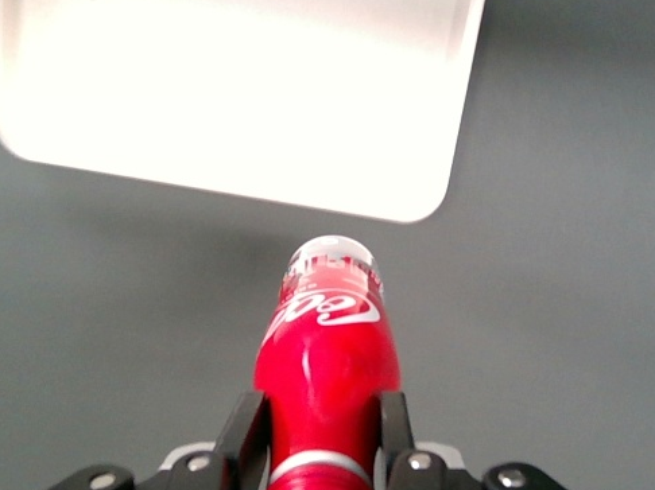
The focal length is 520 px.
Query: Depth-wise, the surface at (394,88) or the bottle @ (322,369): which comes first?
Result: The bottle @ (322,369).
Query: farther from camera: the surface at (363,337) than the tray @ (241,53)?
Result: Nope.
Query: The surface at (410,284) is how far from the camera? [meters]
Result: About 0.469 meters.
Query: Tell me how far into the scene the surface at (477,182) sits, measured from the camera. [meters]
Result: About 0.447 meters.
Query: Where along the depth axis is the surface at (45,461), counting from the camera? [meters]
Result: About 0.516 meters.
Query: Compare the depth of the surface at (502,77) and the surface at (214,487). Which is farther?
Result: The surface at (502,77).
